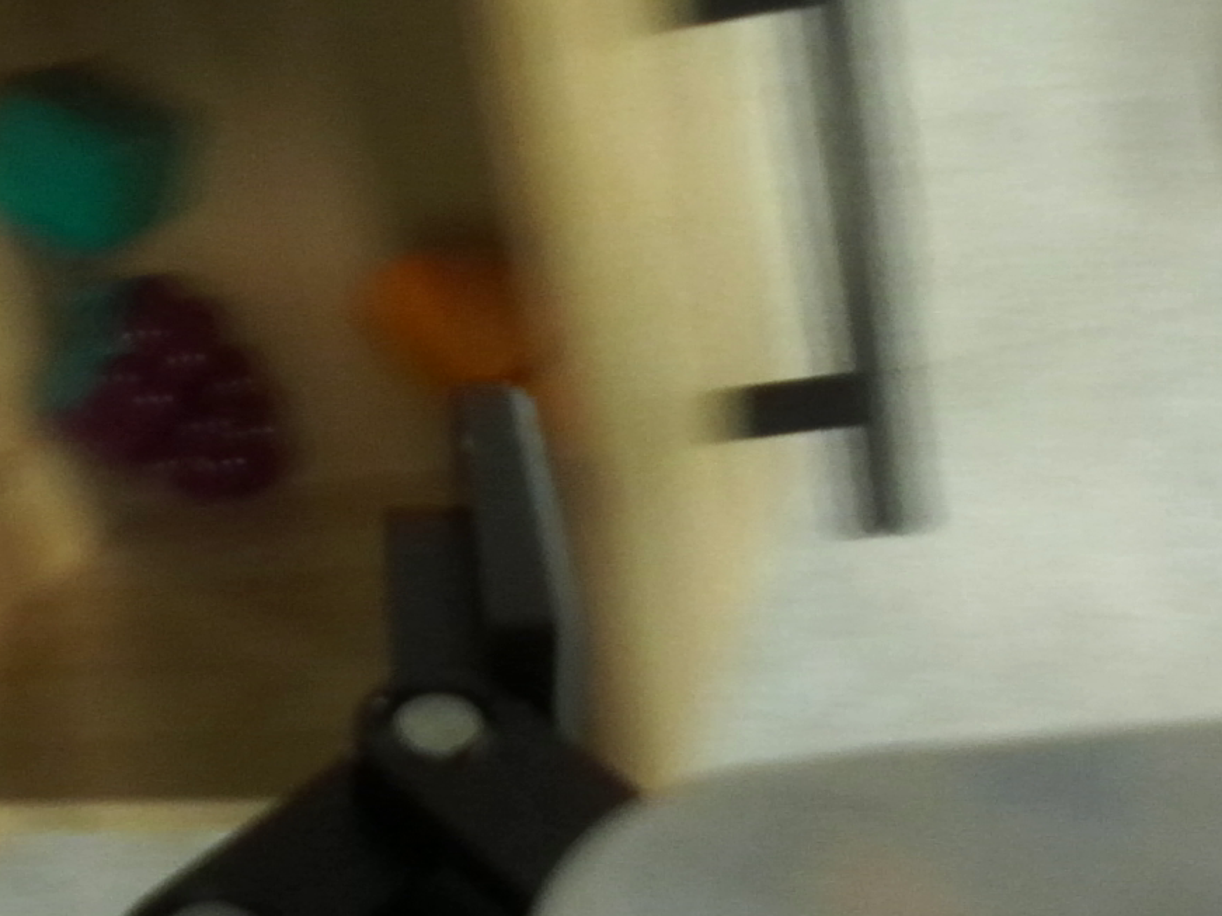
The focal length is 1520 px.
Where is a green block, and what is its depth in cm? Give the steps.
Location: (70, 160)
Edge pixels: (30, 245), (107, 83)
Size in pixels = √((107 - 30)² + (245 - 83)²) = 179 px
Actual size ≈ 4.3 cm
Depth = focal length · actual size / size in pixels = 1520 · 4.3 / 179 = 36.5 cm
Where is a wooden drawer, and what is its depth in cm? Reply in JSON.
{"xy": [640, 205], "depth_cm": 21.9}
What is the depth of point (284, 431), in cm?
38.6
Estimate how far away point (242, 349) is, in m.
0.38
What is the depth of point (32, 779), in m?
0.28
